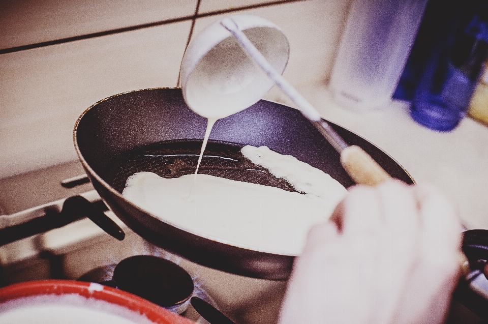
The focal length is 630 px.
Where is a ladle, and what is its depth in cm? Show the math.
Location: (246, 86)
Opposite edges: (194, 40), (389, 177)
Size in the image = √((389 - 194)² + (177 - 40)²) = 238 px
Actual size ≈ 18.5 cm
Depth = focal length × actual size / size in the image = 630 × 18.5 / 238 = 49.0 cm
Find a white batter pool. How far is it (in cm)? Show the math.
Location: (243, 203)
Opposite edges: (122, 194), (336, 205)
Size in the image = √((336 - 122)² + (205 - 194)²) = 214 px
Actual size ≈ 18.0 cm
Depth = focal length × actual size / size in the image = 630 × 18.0 / 214 = 53.0 cm
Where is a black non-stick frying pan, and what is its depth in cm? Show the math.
Location: (183, 124)
Opposite edges: (76, 147), (412, 182)
Size in the image = √((412 - 76)² + (182 - 147)²) = 338 px
Actual size ≈ 29.5 cm
Depth = focal length × actual size / size in the image = 630 × 29.5 / 338 = 55.0 cm
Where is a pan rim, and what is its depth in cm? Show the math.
Location: (177, 226)
Opposite edges: (80, 160), (416, 183)
Size in the image = √((416 - 80)² + (183 - 160)²) = 337 px
Actual size ≈ 22.8 cm
Depth = focal length × actual size / size in the image = 630 × 22.8 / 337 = 42.6 cm
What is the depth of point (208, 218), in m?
0.51
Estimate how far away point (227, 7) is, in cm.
58.1
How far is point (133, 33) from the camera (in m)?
0.53
